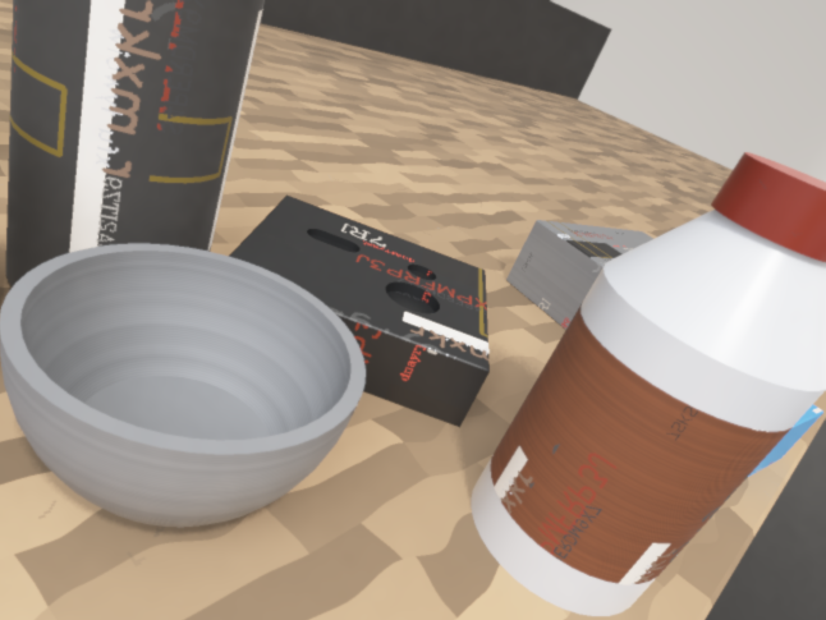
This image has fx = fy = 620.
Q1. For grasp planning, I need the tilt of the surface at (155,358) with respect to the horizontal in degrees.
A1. approximately 55°

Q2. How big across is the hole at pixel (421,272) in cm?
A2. approximately 1.3 centimetres

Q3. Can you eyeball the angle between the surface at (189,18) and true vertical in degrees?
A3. approximately 0°

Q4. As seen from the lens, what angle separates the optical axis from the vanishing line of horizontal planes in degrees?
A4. approximately 26°

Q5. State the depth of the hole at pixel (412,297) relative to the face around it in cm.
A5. approximately 0.5 centimetres

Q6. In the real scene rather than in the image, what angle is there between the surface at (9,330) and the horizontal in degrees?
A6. approximately 0°

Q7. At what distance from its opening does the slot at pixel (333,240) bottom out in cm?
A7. approximately 0.3 centimetres

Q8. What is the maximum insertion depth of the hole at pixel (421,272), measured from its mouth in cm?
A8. approximately 0.3 centimetres

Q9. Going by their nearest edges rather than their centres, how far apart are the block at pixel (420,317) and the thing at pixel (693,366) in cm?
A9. approximately 2.1 centimetres

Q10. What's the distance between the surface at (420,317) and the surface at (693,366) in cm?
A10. approximately 11.1 centimetres

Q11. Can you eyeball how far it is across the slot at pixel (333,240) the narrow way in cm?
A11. approximately 1.2 centimetres

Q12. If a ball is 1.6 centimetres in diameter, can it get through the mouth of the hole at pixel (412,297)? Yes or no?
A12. yes

